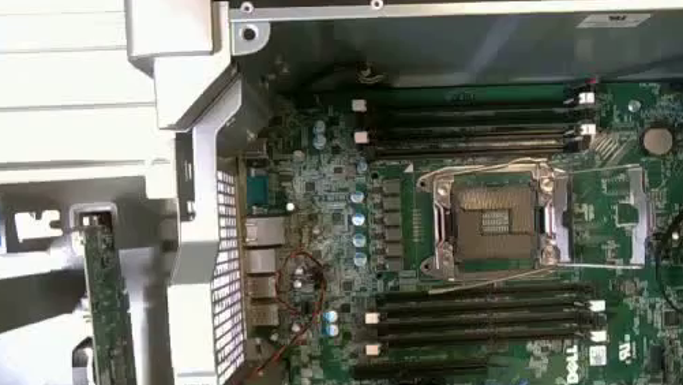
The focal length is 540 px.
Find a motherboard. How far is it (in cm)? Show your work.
Location: (473, 228)
Edges: (261, 291), (656, 285)
Apparent size = √((656 − 261)² + (291 − 285)²) = 395 px
Physical size ≈ 26.8 cm
Distance = focal length × physical size ÷ apparent size = 540 × 26.8 ÷ 395 = 36.6 cm
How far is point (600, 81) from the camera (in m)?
0.36
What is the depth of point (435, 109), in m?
0.36
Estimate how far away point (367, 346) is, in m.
0.35
